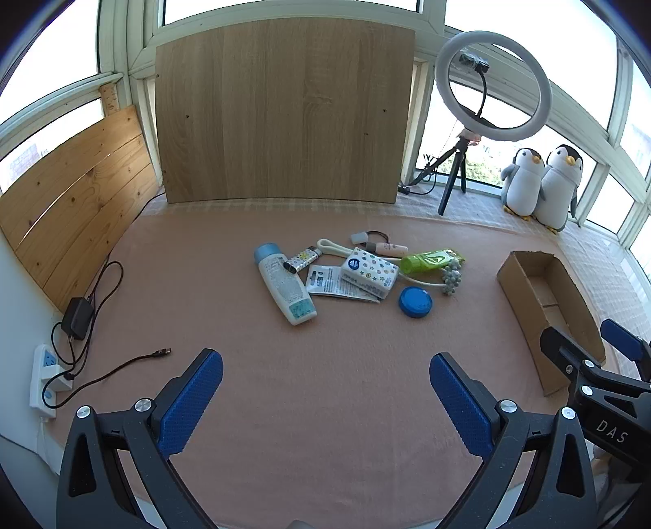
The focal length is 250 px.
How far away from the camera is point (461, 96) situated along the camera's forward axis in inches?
15.19

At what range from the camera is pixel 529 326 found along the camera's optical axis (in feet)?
1.003

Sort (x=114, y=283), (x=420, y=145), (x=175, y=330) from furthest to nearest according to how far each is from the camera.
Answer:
(x=420, y=145)
(x=114, y=283)
(x=175, y=330)

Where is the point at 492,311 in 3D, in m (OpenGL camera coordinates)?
(0.277, -0.055, -0.351)

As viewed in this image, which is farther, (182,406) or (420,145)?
(420,145)

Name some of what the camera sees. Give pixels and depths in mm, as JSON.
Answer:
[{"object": "white bottle", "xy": [286, 286], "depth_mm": 334}]

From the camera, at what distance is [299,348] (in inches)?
11.91

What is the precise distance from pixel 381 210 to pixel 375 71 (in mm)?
302

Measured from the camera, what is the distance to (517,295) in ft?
1.113

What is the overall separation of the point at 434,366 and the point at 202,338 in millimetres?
296

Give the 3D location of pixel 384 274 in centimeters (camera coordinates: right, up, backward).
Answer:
(8.2, 0.5, -34.9)

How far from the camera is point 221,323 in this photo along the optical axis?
31.8cm

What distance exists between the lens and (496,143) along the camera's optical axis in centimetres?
54.4

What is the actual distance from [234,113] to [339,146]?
0.231 m

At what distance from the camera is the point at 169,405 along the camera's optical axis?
6.3 centimetres

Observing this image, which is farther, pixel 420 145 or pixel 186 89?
pixel 420 145

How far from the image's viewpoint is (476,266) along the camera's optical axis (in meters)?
0.418

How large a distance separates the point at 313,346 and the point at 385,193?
1.248 feet
